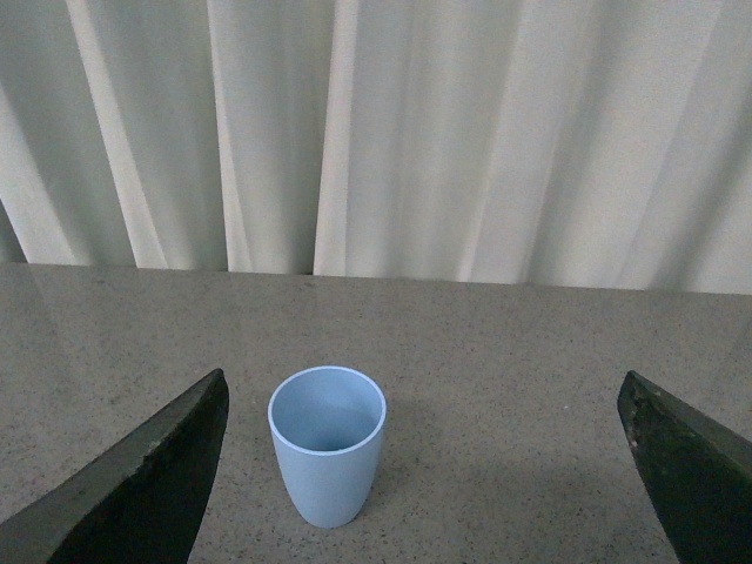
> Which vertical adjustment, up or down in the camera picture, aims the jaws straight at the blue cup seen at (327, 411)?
Shift down, then it points at the blue cup seen at (327, 411).
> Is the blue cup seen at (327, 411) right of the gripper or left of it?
left
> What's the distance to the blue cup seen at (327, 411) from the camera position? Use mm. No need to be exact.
Close to 362 millimeters.
